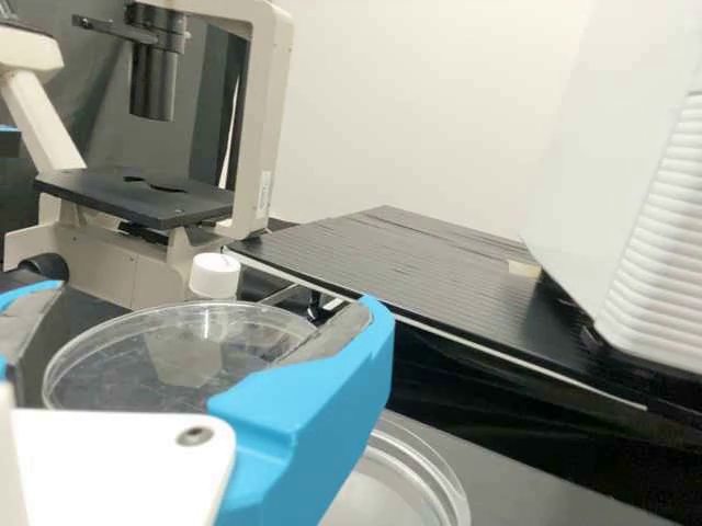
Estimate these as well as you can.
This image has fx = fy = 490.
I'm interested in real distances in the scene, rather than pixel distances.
The distance from point x=188, y=250 to point x=446, y=92 is 74.1 centimeters.
In this photo, of point x=368, y=143 and point x=163, y=35, the one closer to the camera is point x=163, y=35.
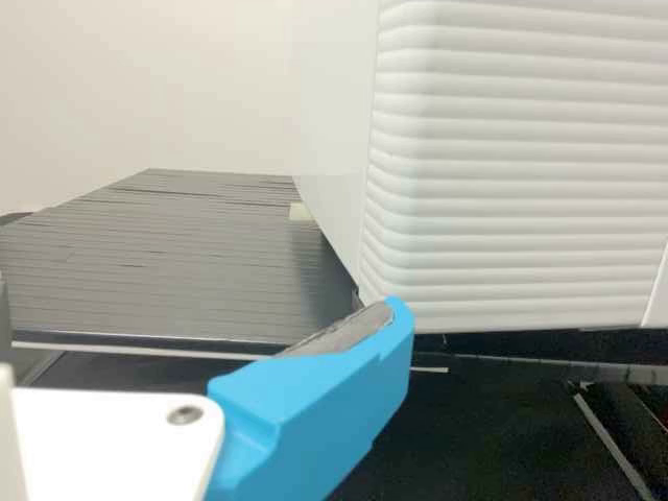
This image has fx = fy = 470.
The distance from point x=438, y=267 to point x=661, y=92 is 11.8 centimeters.
In this photo, of point x=486, y=276 and point x=491, y=66, the one closer to the camera is point x=491, y=66.
